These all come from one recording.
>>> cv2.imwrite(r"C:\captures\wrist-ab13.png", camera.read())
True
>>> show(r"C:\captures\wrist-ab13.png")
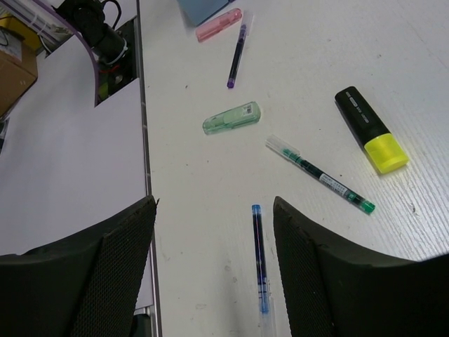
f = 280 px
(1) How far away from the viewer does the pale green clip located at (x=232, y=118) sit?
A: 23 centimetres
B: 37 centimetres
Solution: B
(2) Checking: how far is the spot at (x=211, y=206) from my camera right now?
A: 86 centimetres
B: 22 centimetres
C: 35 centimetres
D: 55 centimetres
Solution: C
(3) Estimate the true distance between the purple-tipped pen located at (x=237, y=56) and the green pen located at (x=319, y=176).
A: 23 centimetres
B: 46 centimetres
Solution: A
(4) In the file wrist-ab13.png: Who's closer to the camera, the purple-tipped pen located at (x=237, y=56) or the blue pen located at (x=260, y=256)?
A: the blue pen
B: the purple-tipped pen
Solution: A
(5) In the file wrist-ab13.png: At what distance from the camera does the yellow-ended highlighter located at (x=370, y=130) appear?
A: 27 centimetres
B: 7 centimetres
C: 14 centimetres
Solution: A
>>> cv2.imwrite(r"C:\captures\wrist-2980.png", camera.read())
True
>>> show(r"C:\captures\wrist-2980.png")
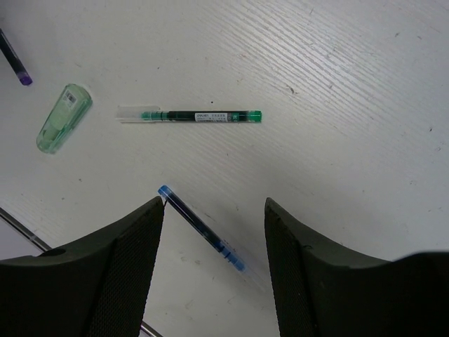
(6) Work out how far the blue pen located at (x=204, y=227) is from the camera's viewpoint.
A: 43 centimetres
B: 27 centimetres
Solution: B
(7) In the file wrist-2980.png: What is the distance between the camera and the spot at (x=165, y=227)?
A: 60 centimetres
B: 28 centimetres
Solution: B
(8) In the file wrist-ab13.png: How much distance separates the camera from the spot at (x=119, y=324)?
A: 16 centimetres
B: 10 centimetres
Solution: B
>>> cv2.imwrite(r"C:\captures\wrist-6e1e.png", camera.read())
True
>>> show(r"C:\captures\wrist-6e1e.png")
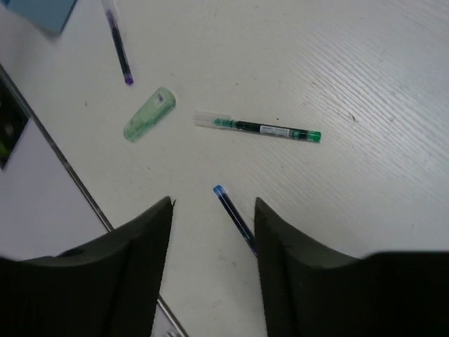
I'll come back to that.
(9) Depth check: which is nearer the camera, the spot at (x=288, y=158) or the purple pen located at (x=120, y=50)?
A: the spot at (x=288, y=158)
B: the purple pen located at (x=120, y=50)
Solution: A
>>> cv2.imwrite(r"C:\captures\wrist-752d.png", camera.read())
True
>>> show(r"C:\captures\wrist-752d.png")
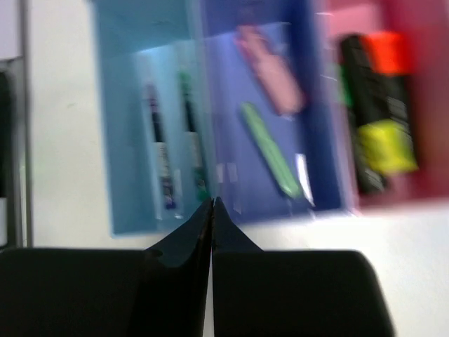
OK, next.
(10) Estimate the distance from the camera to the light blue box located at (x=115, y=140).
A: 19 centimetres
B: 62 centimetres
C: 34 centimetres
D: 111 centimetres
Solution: A
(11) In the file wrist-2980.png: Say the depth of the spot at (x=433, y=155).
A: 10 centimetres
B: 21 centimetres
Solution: B
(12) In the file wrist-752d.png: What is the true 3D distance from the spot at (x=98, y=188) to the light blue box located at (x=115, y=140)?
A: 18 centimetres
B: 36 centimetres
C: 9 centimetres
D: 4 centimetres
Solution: C
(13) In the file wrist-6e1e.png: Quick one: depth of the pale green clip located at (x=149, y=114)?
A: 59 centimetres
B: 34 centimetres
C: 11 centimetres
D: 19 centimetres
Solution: B
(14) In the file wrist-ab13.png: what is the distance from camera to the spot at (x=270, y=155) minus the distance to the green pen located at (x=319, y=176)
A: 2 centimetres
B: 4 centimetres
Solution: B
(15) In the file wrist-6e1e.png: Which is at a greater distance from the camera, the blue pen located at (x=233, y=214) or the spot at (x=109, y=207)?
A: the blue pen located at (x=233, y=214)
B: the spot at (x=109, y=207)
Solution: B
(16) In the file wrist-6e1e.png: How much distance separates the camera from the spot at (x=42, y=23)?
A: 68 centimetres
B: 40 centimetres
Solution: B
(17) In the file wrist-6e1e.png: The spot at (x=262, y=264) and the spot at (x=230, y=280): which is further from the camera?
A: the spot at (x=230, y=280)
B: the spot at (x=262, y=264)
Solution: A
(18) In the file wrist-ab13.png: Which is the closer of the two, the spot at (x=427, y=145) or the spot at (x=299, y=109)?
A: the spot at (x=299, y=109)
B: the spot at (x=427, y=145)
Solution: B
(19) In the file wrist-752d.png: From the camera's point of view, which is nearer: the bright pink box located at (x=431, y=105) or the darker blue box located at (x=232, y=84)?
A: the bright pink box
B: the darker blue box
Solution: A
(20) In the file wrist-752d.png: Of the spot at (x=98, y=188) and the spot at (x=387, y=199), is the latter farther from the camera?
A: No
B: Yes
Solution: A
